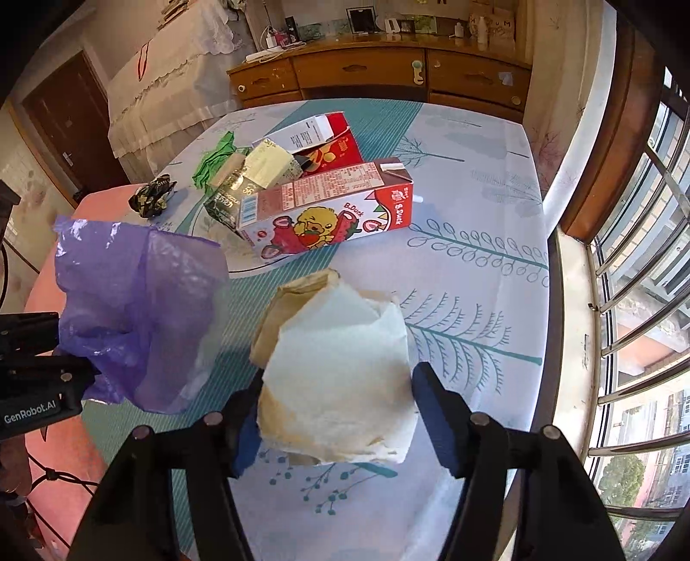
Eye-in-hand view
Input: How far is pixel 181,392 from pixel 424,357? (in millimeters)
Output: 146mm
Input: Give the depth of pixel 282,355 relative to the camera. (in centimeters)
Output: 8.7cm
